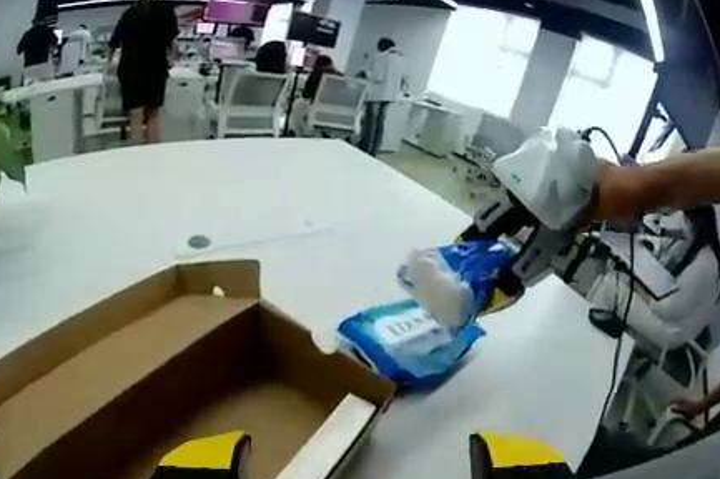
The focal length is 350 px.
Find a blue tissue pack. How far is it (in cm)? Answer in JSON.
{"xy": [393, 336], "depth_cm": 40.8}
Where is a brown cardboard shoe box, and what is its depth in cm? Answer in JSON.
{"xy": [178, 360], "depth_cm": 25.0}
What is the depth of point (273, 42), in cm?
200.9
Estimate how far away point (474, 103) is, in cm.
473.9
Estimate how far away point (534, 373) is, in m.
0.465
